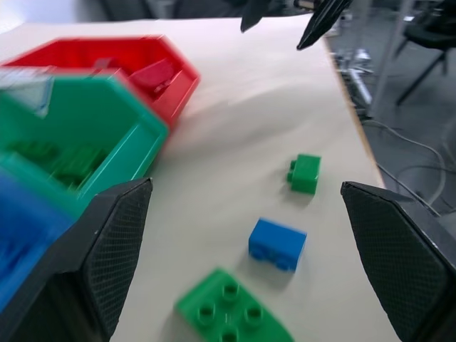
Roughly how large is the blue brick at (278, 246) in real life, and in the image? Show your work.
True size ~ 3.2 cm
Opposite edges: (250, 237), (299, 253)
Size in the image = sqrt((299 - 250)**2 + (253 - 237)**2) = 52 px
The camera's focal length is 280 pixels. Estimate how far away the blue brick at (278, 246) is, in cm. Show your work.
Distance = focal length * true size / size in the image = 280 * 3.2 / 52 = 17.2 cm
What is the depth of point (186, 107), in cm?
34.9
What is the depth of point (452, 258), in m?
0.058
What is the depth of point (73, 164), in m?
0.244
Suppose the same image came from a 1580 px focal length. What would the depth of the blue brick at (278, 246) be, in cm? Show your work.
Distance = focal length * true size / size in the image = 1580 * 3.2 / 52 = 97.2 cm
